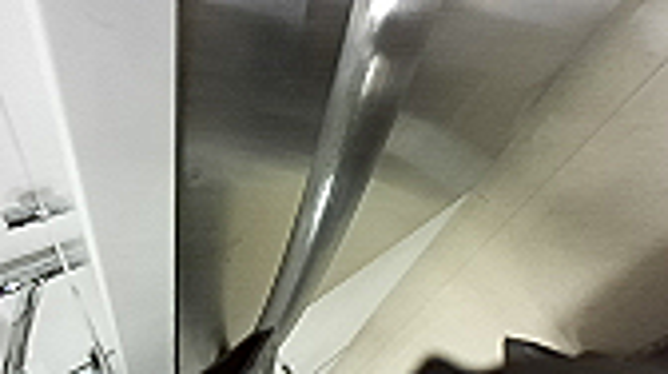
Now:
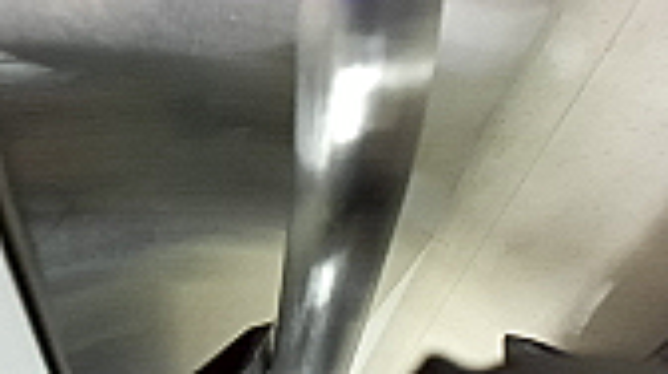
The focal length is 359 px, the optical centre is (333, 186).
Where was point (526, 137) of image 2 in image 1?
[597, 98]
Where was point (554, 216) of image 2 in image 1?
[608, 186]
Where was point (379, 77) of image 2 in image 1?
moved
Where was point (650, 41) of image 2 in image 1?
out of view
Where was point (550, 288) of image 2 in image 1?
[585, 258]
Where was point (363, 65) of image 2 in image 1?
moved
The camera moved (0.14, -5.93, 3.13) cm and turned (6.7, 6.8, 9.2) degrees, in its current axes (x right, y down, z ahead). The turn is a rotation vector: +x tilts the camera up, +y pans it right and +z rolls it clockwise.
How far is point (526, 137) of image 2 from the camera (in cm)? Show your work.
Same point in image 1: (597, 98)
Lens distortion: small
Corrected for the turn = (597, 98) rotated by (-6.7, -6.8, -9.2) degrees = (519, 112)
Parallax in y = 112 − 137 = -25 px
Pixels from centre = 112 − 186 = -74 px
Depth = (focal length × move down − pixels from centre × move ahead) / parallax = (359 × (-5.93) − (-74) × 3.13) / (-25) = (-2128.87 − (-231.62)) / (-25) = -1897.25 / (-25) = 75.9 cm
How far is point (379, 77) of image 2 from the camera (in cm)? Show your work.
Same point in image 1: it moved, so can't triangulate
Estimated depth ≈ 8.6 cm
